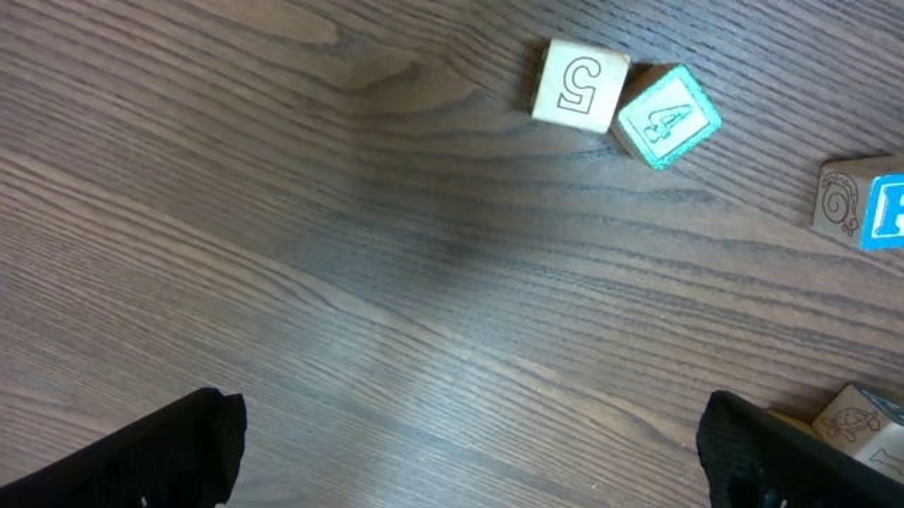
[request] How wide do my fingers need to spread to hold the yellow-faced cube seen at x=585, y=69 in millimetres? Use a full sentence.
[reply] The yellow-faced cube seen at x=585, y=69 measures 31 mm across.
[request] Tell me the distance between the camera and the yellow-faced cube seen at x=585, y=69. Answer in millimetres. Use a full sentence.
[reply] The yellow-faced cube seen at x=585, y=69 has a depth from the camera of 172 mm.
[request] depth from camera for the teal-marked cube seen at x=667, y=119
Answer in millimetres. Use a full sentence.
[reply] In camera coordinates, the teal-marked cube seen at x=667, y=119 has a depth of 174 mm.
